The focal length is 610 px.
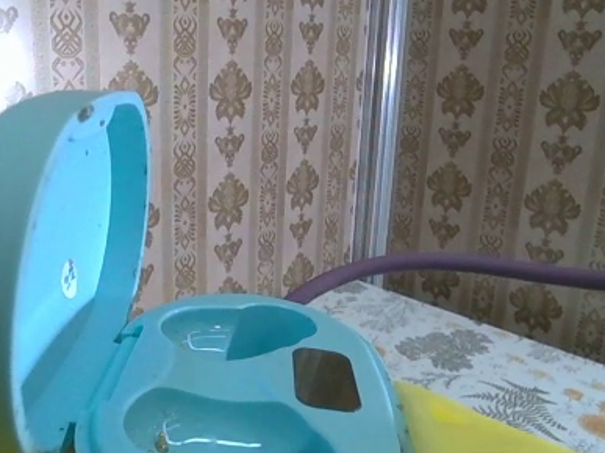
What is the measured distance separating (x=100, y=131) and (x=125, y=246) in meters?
0.024

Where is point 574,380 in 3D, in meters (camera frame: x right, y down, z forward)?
(0.298, 0.170, 0.711)

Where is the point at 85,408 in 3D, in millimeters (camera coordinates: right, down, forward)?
(-26, 22, 72)

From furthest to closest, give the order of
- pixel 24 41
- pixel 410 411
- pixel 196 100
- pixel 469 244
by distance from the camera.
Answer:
pixel 469 244
pixel 196 100
pixel 24 41
pixel 410 411

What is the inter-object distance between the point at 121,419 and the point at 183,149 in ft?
2.069

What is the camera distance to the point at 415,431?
0.076 m

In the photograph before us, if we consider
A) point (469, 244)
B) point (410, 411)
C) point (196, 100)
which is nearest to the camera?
point (410, 411)

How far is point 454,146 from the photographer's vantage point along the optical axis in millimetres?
878

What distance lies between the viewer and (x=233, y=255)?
2.566ft

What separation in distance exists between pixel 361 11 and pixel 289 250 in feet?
1.165

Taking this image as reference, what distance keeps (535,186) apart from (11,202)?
83.4 centimetres

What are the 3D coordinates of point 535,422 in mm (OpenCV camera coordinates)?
(226, 191, 627)

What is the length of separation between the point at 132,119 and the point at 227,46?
0.640 m

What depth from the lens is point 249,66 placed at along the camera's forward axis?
28.63 inches

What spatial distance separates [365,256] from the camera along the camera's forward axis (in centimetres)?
97.3

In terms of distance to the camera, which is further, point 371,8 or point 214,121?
point 371,8

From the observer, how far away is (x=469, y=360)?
29.17 inches

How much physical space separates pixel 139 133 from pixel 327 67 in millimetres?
780

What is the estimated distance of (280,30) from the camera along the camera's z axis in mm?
755

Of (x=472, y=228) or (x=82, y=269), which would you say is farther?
(x=472, y=228)

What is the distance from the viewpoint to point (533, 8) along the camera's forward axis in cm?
77.4

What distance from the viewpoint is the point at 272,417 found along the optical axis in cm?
7.5

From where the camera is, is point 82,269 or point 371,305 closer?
point 82,269
